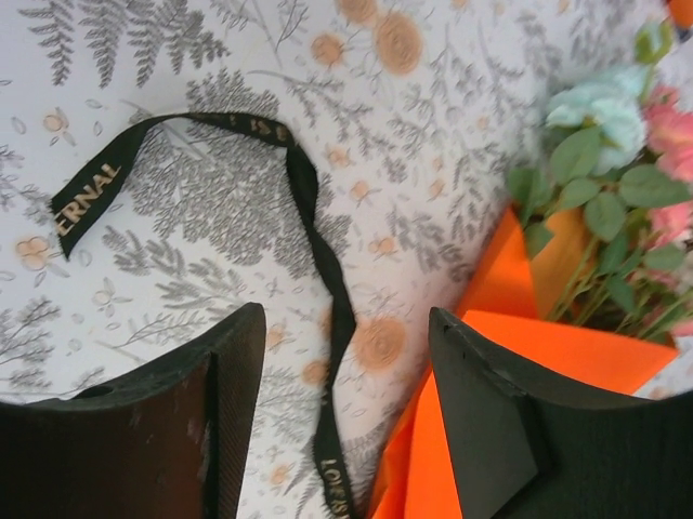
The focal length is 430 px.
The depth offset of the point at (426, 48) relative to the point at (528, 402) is 240 mm.
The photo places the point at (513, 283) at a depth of 343 mm.
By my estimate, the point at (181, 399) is 77 mm from the camera.
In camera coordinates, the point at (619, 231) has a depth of 372 mm.
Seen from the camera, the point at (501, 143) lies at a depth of 356 mm.
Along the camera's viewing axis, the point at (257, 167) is 265 mm out.
